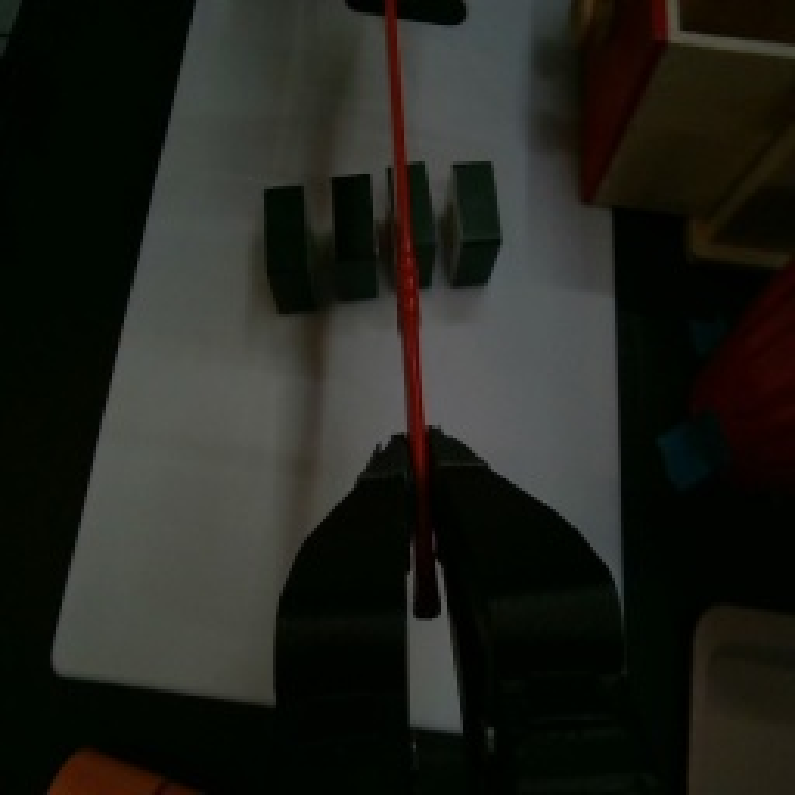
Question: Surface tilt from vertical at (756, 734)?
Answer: 89 degrees.

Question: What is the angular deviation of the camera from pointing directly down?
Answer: 18 degrees.

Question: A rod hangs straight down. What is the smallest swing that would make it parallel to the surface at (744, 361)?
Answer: 8 degrees.

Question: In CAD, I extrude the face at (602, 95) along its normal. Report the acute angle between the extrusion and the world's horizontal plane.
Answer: 3 degrees.

